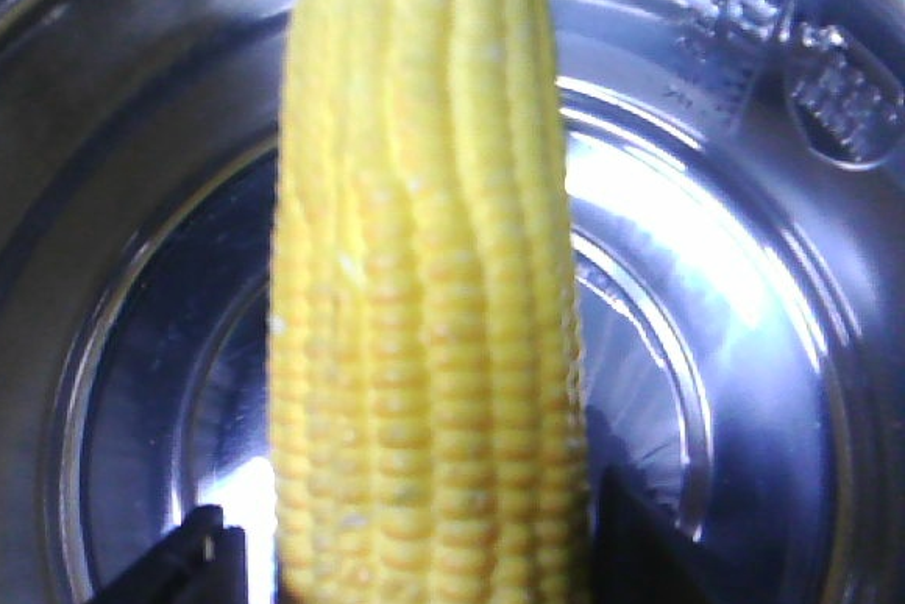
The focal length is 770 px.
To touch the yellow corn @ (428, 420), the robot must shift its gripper 0 centimeters to the right, 3 centimeters up and 1 centimeter back.
